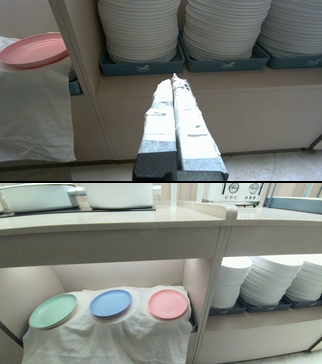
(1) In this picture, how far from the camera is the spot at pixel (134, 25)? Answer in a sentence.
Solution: The estimated depth of the spot at pixel (134, 25) from the camera is 0.456 m.
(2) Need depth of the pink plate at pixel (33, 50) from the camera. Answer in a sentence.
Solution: Looking through the camera, the pink plate at pixel (33, 50) is about 0.518 m away.
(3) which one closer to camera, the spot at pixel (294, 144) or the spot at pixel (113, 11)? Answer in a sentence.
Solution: Between the spot at pixel (294, 144) and the spot at pixel (113, 11), the lens is nearest to the spot at pixel (113, 11).
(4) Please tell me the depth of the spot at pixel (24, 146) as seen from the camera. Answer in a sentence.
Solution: The spot at pixel (24, 146) appears at a camera distance of 0.503 m.
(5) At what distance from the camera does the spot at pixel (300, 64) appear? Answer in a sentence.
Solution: The range from the camera to the spot at pixel (300, 64) is 0.558 m.
